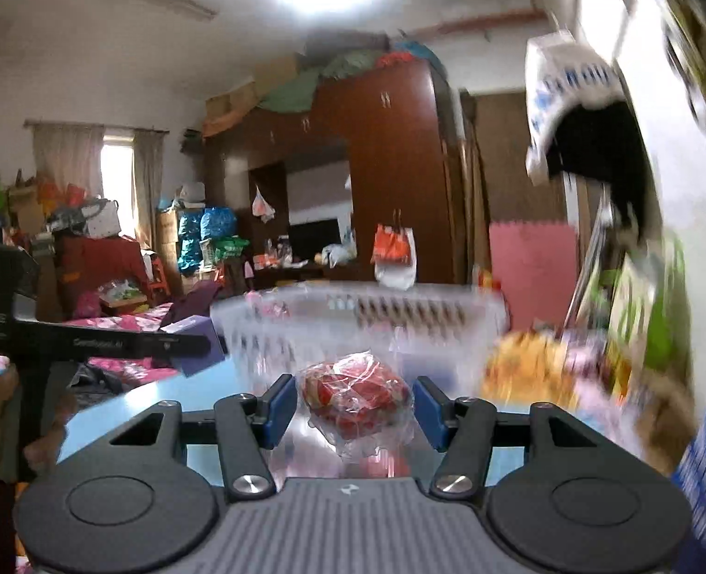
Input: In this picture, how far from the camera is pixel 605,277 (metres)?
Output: 1.35 metres
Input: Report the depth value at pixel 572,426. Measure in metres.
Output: 0.07 metres
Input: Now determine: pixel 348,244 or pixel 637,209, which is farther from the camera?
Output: pixel 348,244
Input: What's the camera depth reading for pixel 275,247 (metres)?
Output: 3.48 metres
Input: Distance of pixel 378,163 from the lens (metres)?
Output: 2.59 metres
